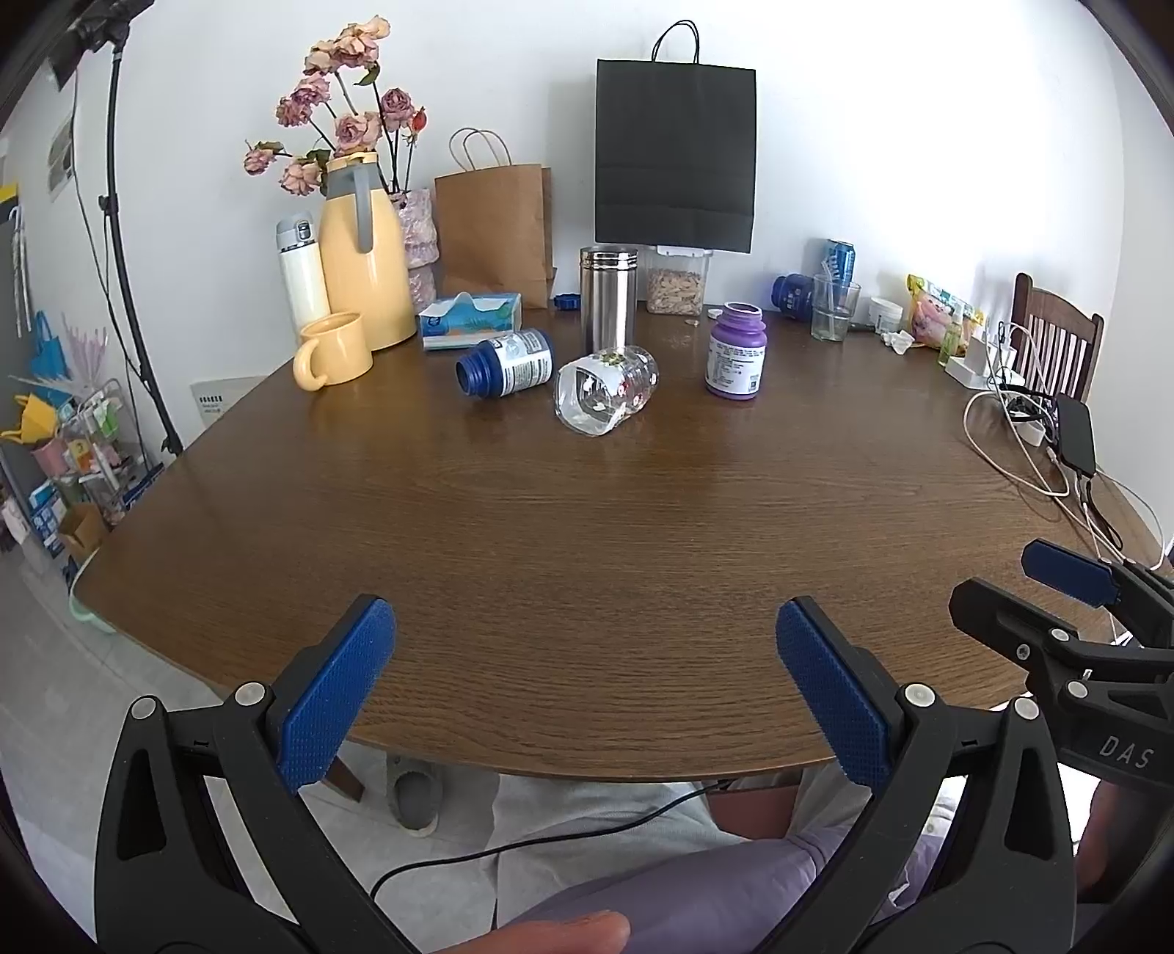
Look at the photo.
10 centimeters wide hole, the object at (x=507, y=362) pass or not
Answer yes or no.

yes

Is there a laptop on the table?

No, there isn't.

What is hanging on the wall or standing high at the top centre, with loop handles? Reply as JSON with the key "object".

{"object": "black paper bag"}

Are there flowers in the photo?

Yes, there are pinkish flowers at the upper left.

